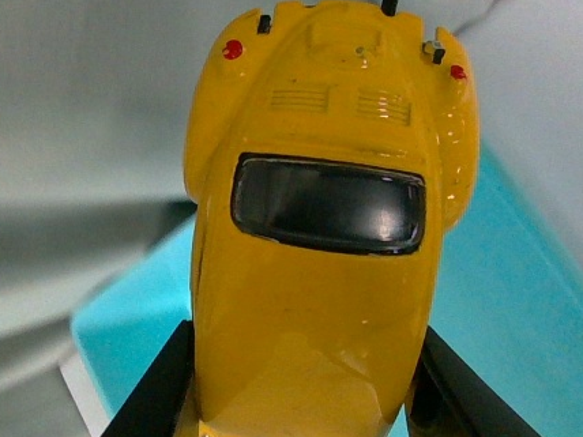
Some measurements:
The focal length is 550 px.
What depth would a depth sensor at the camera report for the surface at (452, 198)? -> 8.4 cm.
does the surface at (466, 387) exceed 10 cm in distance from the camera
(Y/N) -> N.
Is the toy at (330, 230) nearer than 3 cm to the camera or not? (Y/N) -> N.
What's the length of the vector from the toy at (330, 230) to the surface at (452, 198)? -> 2.2 cm.
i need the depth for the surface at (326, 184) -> 7.5 cm.
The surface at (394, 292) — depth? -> 7.8 cm.
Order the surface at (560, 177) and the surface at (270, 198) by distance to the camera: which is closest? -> The surface at (270, 198).
